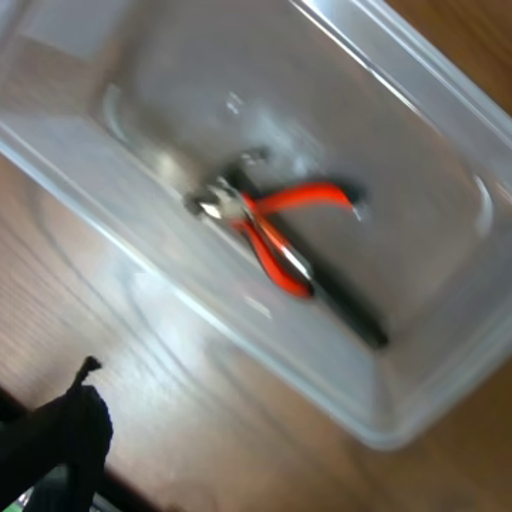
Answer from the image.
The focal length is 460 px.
1. Which direction along each gripper axis, and how far, to get the fingertips on the container at column 120, row 91, in cm? Use signs: + is right and up and forward.
(-15.2, 4.0, 28.0)
2. How far is the pliers at column 226, row 204 from the end of the gripper fingers, in cm?
27.3
